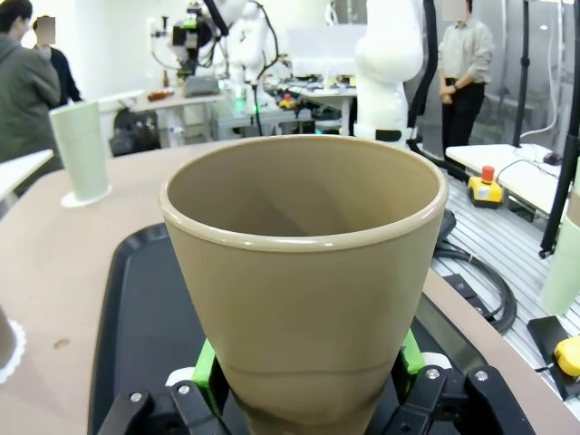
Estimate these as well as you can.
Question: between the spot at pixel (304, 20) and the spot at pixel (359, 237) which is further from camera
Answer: the spot at pixel (304, 20)

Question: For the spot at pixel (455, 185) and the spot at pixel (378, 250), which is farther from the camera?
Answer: the spot at pixel (455, 185)

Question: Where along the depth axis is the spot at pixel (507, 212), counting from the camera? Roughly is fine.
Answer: ~28 inches

